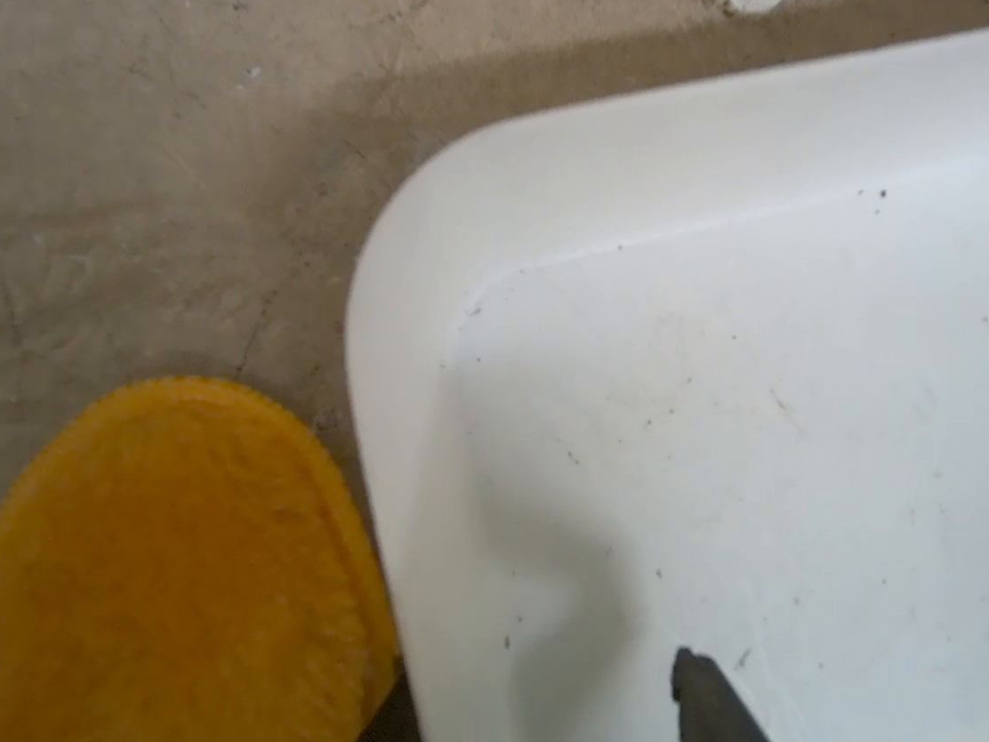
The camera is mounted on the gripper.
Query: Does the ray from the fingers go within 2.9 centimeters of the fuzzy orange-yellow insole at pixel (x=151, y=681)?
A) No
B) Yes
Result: A
